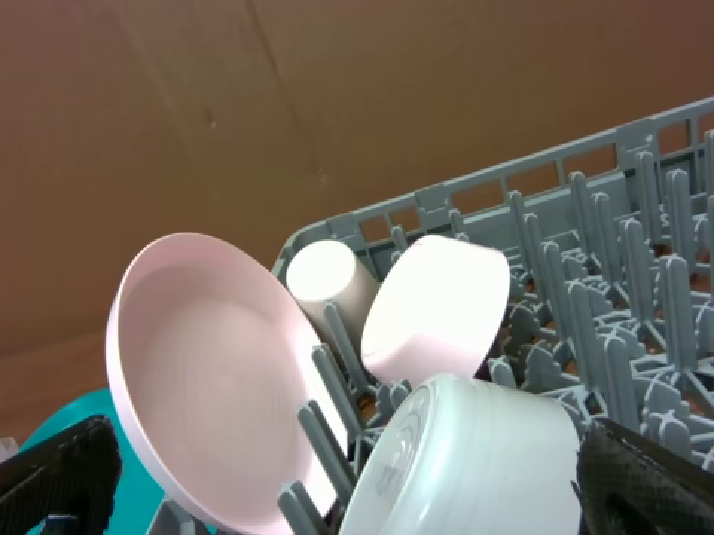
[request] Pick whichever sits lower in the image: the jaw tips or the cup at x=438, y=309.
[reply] The jaw tips are lower in the image.
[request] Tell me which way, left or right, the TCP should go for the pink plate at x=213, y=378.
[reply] The pink plate at x=213, y=378 is positioned to the gripper's left.
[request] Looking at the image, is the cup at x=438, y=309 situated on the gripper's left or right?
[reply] To reach the cup at x=438, y=309, the hand has to go right.
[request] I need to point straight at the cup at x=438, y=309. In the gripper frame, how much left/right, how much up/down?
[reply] In the end effector's frame, pointing the fingers straight at the cup at x=438, y=309 calls for a shift of 51 millimetres right and 67 millimetres down.
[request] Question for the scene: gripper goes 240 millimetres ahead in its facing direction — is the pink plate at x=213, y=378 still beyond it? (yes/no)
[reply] no
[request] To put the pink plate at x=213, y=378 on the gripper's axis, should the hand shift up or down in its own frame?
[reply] In the gripper frame, pointing straight at the pink plate at x=213, y=378 requires the gripper to move down.
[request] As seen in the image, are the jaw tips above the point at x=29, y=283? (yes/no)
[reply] No.
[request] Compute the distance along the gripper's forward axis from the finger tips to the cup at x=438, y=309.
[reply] Projected onto the approach axis, the distance from the fingertips to the cup at x=438, y=309 comes to 170 millimetres.
